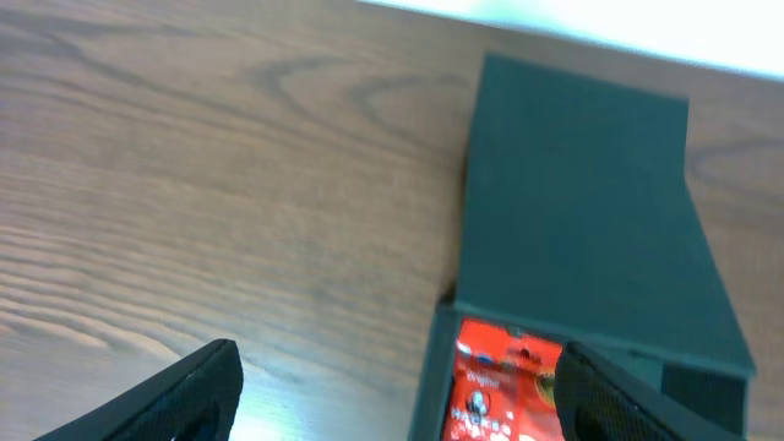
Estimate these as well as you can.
side shift to align with the lid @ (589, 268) (cm):
right: 14.2
the lid range from camera (cm):
28.8
